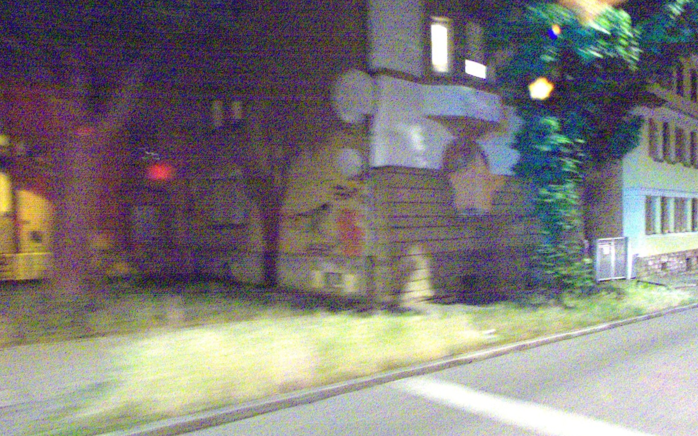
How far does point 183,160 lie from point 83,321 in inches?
484

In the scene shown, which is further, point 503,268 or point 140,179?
point 140,179

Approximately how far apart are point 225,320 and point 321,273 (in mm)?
4417

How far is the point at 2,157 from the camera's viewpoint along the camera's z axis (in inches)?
631

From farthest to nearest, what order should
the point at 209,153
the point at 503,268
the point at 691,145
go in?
the point at 691,145 > the point at 209,153 > the point at 503,268

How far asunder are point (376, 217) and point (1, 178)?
15650 mm

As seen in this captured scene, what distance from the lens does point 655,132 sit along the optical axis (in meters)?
20.4

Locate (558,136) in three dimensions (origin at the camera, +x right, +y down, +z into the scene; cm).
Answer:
(383, -144, 919)

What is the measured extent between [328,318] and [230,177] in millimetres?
9036

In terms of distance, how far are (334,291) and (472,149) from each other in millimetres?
4963

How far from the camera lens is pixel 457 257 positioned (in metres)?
12.0

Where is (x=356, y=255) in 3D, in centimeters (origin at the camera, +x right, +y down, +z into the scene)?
(18, 83, 1140)

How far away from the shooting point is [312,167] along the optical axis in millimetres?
12814

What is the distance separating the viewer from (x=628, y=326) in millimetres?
9038

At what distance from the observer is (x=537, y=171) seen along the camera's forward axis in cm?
1043

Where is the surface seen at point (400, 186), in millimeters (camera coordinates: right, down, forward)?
(1121, -666, 10923)

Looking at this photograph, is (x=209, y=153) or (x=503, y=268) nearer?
(x=503, y=268)

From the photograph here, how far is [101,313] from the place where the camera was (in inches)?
306

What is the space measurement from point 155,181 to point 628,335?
16.4m

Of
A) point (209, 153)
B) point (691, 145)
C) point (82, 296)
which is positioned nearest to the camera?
point (82, 296)

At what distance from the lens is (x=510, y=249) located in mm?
13563

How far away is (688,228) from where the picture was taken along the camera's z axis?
23.0m
